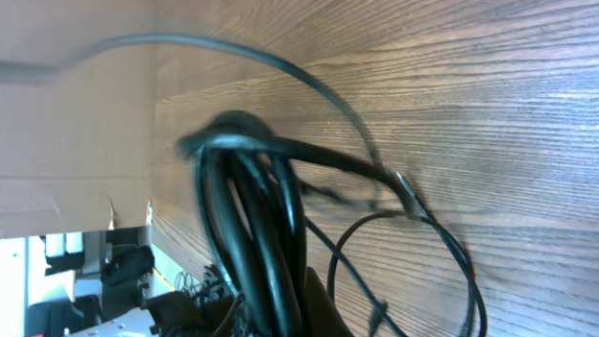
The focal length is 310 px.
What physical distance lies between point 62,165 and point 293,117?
69.9 centimetres

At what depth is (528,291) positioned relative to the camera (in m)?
0.249

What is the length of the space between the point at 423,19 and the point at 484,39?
0.217ft

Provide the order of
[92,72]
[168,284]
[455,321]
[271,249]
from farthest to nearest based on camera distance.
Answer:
[168,284]
[92,72]
[455,321]
[271,249]

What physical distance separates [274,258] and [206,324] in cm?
43.5

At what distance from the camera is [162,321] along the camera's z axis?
0.402 m

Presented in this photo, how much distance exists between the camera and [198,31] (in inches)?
27.62

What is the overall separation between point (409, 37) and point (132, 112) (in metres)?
0.824

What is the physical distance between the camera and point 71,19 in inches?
30.89

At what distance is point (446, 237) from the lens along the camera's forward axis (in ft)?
0.970

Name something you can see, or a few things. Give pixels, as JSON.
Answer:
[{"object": "cords", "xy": [251, 189]}]

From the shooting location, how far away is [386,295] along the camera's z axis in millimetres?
343

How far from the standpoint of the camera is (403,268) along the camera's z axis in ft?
1.076

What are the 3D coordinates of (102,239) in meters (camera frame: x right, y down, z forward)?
(-2.136, 0.769, 3.328)

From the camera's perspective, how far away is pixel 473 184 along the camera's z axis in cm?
27.9

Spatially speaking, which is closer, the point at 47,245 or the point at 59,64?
the point at 59,64

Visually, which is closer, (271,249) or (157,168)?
(271,249)

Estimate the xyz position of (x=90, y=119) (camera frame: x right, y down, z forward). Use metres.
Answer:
(-0.564, -0.132, 0.828)
